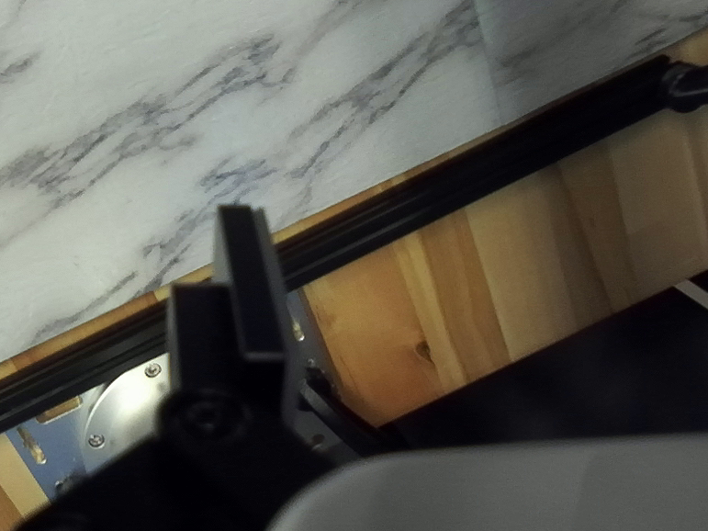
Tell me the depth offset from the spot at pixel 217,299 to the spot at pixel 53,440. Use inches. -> approx. 16.2in
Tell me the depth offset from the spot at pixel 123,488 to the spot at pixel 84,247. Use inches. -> approx. 15.4in
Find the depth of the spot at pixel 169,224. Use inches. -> approx. 19.9in
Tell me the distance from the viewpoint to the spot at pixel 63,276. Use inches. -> approx. 19.5in
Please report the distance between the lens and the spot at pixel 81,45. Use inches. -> approx. 17.4in
